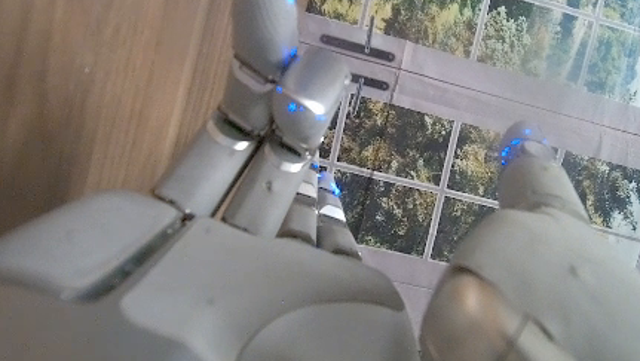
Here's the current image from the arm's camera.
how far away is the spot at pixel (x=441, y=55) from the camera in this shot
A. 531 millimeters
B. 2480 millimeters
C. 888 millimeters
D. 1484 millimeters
A.
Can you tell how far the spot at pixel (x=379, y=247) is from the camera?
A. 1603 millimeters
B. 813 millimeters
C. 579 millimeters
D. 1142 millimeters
C.
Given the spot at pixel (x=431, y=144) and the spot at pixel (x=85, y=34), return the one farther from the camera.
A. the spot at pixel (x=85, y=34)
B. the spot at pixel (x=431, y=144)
B.
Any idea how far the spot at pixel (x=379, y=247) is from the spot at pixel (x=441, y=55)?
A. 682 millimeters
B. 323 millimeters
B.
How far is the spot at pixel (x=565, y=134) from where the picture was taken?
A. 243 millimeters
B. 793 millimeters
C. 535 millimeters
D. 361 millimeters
C.
